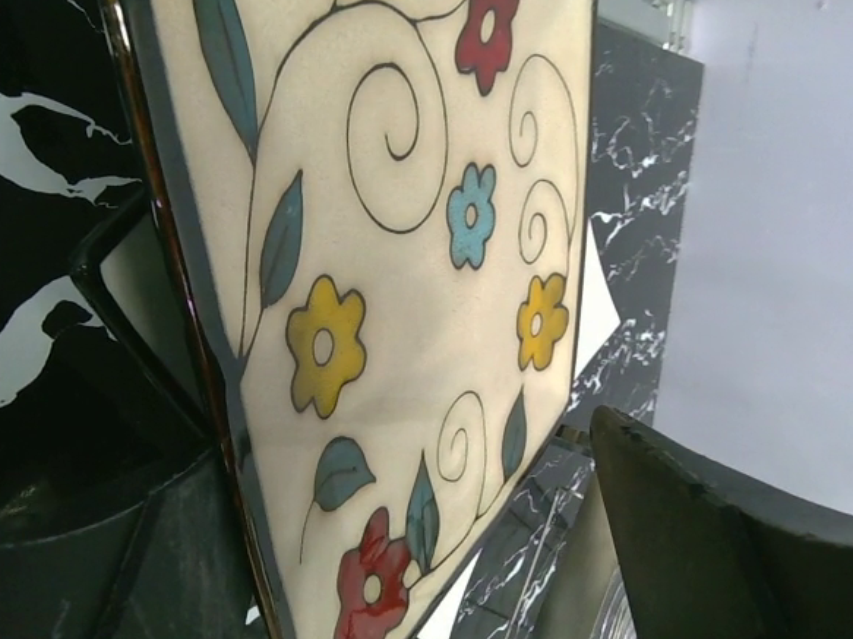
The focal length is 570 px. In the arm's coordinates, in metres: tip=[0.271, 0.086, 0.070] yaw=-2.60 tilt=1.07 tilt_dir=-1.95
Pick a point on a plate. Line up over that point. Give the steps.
Plate: at (404, 285)
Spot straight below the gripper: (390, 407)
Error right in the picture ~ 0.008 m
Error up in the picture ~ 0.033 m
Picture right, in the arm's axes = (cos(yaw), sin(yaw)) = (cos(-2.60), sin(-2.60)) = (-0.857, -0.516)
Picture up, in the arm's axes = (-sin(yaw), cos(yaw)) = (0.516, -0.857)
Move = error right * picture right + error up * picture up = 0.008 * (-0.857, -0.516) + 0.033 * (0.516, -0.857) = (0.010, -0.032) m
New position = tip + move = (0.271, 0.086) + (0.010, -0.032) = (0.281, 0.054) m
Distance to move = sqrt(0.010**2 + (-0.032)**2) = 0.034 m
Lined up before the move (within 0.02 m)? 0.034 >= 0.02, so no
